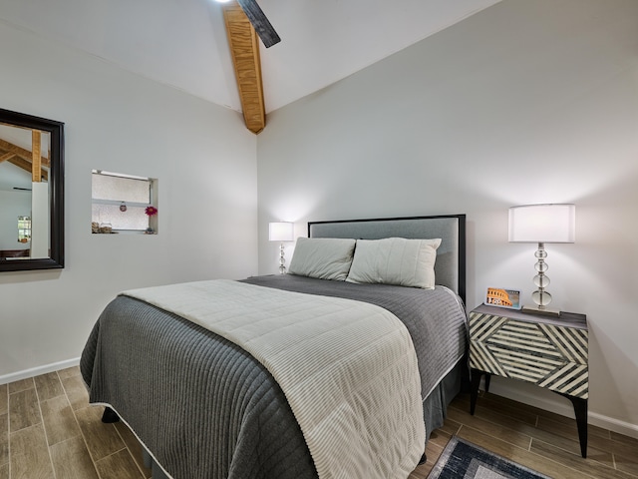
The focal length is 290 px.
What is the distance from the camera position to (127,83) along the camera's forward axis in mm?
2822

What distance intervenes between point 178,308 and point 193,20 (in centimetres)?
285

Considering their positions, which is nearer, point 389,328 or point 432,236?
point 389,328

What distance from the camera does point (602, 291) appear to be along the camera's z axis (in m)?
1.71

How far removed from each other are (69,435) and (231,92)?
3498 millimetres

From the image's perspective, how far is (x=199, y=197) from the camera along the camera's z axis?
3.40 metres

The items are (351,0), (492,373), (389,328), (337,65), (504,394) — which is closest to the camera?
(389,328)

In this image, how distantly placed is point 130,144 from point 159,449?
277 cm

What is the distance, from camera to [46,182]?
238 centimetres

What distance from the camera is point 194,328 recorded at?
1.16m

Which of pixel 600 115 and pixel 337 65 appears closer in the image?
pixel 600 115

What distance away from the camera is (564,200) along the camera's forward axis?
1.83 metres

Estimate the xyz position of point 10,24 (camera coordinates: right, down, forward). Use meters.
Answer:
(-2.40, -1.67, 2.23)

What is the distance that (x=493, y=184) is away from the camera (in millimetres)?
2111

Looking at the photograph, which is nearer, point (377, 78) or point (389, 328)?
point (389, 328)

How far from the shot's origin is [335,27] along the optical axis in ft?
8.84

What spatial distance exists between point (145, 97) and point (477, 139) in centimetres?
316

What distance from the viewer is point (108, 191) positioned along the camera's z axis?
2.85 m

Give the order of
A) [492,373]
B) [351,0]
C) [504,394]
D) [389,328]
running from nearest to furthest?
1. [389,328]
2. [492,373]
3. [504,394]
4. [351,0]

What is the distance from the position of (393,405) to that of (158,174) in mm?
3096

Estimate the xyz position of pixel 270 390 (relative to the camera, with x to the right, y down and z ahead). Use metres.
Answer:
(-0.13, 0.41, 0.78)

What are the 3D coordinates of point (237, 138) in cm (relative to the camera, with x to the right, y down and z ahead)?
(-108, -134, 380)

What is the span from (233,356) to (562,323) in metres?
1.68
